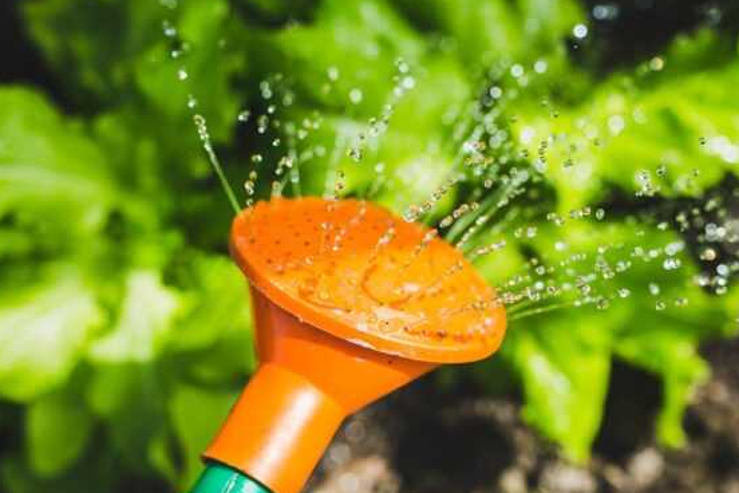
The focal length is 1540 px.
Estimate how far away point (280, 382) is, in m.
0.427
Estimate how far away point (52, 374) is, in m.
0.612
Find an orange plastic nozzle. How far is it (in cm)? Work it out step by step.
Location: (342, 324)
Opposite edges: (226, 464), (422, 228)
Apparent span = sqrt((422 - 226)**2 + (464 - 228)**2) = 307 px
True span ~ 8.4 cm
Distance = focal length * true span / apparent span = 1540 * 8.4 / 307 = 42.1 cm
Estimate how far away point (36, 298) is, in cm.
62.1
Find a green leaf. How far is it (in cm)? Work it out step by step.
Location: (564, 377)
Opposite edges: (556, 314), (575, 460)
Apparent span = sqrt((575 - 556)**2 + (460 - 314)**2) = 147 px
True span ~ 5.9 cm
Distance = focal length * true span / apparent span = 1540 * 5.9 / 147 = 61.8 cm
